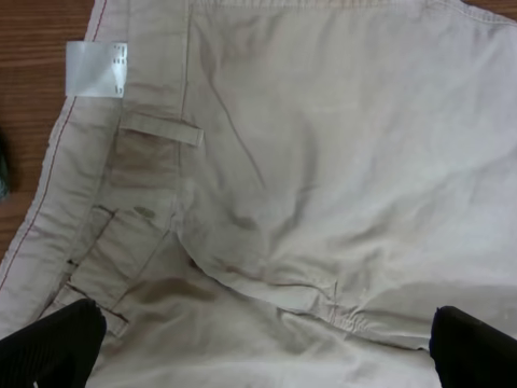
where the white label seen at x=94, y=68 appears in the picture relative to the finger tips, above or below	above
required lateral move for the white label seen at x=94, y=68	left
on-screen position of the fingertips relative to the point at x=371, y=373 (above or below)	above
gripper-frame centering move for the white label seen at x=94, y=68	left: 0.12 m, up: 0.04 m
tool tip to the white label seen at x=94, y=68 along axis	0.18 m
